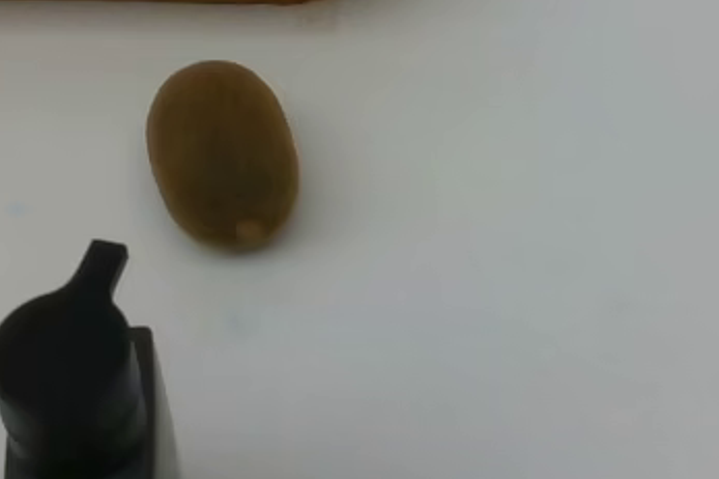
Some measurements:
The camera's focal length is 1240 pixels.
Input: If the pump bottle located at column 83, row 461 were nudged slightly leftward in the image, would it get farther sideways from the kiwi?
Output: yes
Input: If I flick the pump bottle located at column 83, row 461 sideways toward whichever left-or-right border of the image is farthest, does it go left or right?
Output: right
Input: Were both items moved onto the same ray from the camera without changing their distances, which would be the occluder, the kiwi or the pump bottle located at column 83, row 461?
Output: the pump bottle
